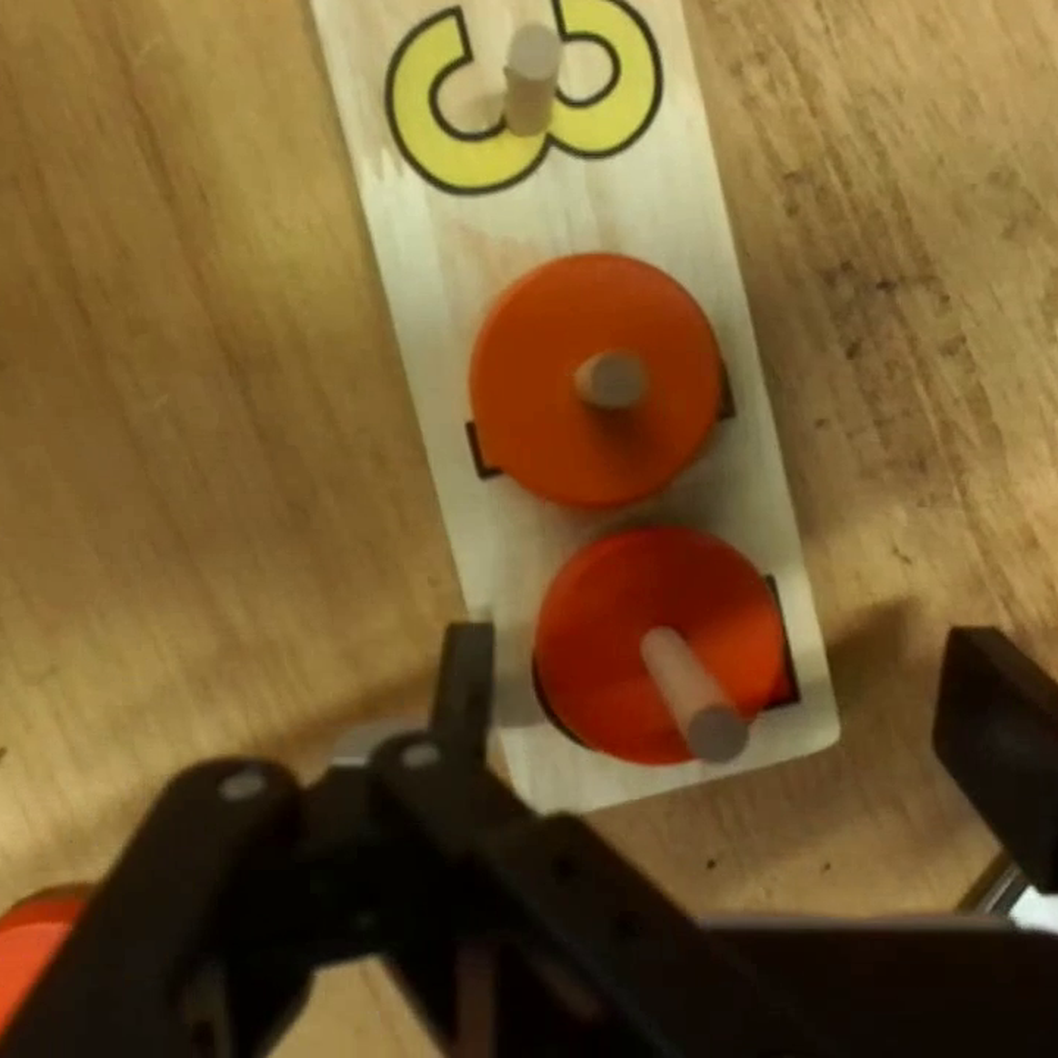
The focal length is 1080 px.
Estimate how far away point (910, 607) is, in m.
0.182
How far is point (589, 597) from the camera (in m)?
0.162
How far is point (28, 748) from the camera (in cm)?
17.8
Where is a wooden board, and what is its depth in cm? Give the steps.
Pixel: (492, 200)
Opposite edges: (417, 413), (751, 330)
Span in the image = √((751 − 417)² + (413 − 330)²) = 344 px
Physical span ≈ 5.5 cm
Distance from the camera = focal length × physical span / span in the image = 1080 × 5.5 / 344 = 17.3 cm
